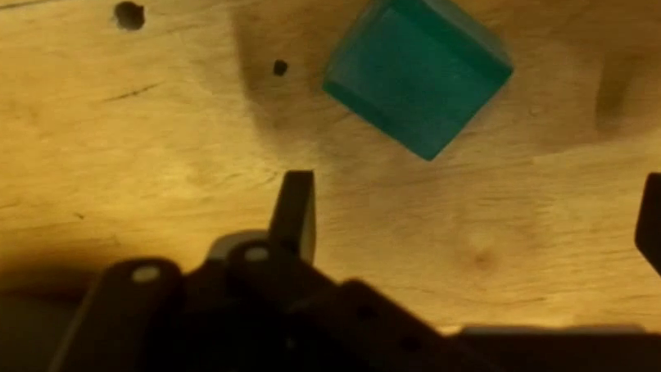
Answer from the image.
**Question:** Give a pixel on a cube, and its distance along the optical axis in centimetres.
**Answer:** (418, 69), 16 cm

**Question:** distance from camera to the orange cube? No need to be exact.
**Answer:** Can't see any orange cube.

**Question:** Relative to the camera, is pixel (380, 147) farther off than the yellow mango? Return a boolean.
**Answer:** Not in frame.

